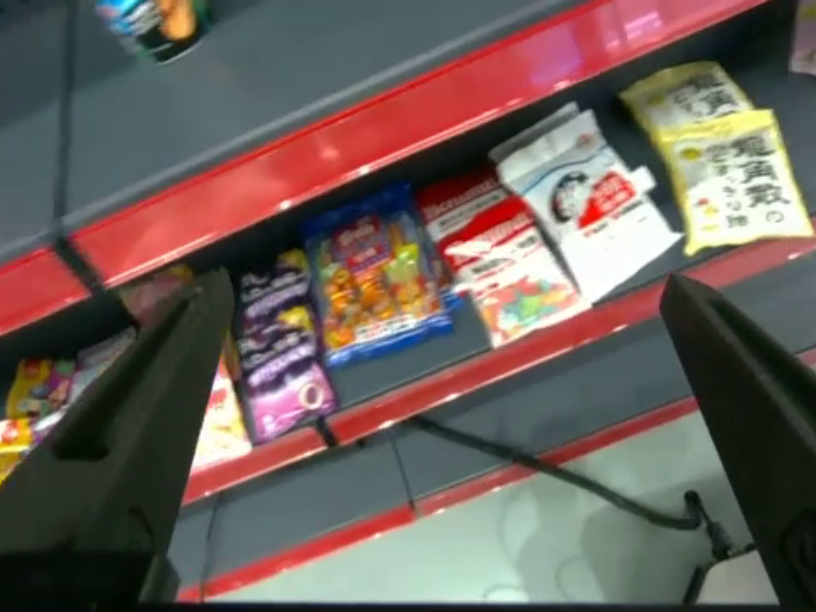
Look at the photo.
After spinning the image a half circle, would the can at pixel x=155, y=39 lie right or left of centre?
1: left
2: right
2: right
Would the can at pixel x=155, y=39 get closer to the centre if the camera's view shifted left?
1: yes
2: no
1: yes
